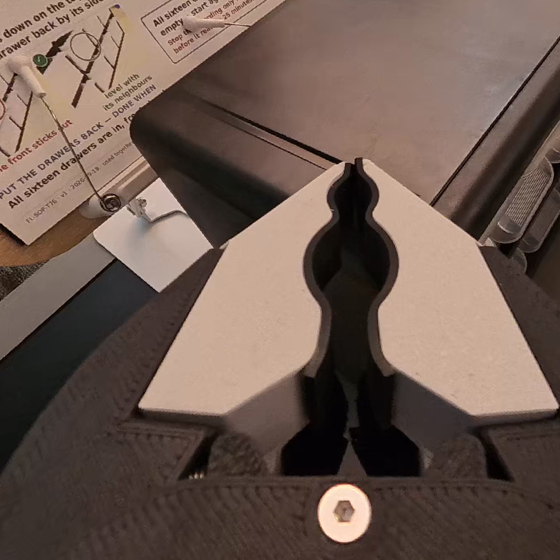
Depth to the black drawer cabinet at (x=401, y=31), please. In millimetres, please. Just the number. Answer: 181
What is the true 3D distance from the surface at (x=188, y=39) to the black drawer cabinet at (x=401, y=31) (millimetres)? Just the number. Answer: 176
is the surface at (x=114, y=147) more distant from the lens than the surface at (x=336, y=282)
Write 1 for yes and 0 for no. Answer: 1
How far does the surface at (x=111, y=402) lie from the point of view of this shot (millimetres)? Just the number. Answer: 76
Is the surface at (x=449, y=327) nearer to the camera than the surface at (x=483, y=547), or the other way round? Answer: surface at (x=483, y=547)
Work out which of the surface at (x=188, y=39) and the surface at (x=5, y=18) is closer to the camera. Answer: surface at (x=5, y=18)
